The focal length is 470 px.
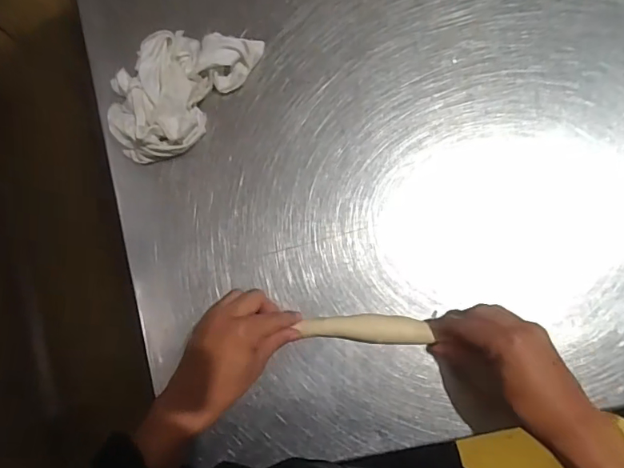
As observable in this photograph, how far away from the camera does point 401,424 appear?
1.529ft

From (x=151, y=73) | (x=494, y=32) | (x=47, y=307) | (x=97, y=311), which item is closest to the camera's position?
(x=151, y=73)

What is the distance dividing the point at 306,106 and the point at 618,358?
0.39m

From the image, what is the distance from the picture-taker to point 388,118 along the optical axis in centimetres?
50.5

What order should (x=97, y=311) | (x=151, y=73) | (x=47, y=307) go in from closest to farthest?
1. (x=151, y=73)
2. (x=47, y=307)
3. (x=97, y=311)

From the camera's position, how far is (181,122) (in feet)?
1.54

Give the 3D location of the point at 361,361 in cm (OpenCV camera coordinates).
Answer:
(4.7, 12.7, 47.5)

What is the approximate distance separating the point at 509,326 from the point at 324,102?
0.28m

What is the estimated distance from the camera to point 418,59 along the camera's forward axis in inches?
20.17

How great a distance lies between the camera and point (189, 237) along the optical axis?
1.606 ft

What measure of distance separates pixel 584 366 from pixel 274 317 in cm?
30.2

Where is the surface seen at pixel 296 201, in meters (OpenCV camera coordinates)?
(-0.018, -0.033, 0.492)

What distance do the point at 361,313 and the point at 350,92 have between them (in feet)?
0.75

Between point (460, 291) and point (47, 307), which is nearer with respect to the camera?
point (460, 291)

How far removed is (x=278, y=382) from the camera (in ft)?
1.55

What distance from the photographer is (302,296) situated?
481mm

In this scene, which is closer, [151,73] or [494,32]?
[151,73]

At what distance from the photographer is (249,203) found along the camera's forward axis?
49.3 centimetres

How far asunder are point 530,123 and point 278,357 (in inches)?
13.55

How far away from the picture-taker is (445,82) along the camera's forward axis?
508 mm

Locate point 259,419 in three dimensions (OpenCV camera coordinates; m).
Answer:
(-0.054, 0.187, 0.465)

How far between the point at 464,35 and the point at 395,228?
211 millimetres

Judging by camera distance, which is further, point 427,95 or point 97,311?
point 97,311
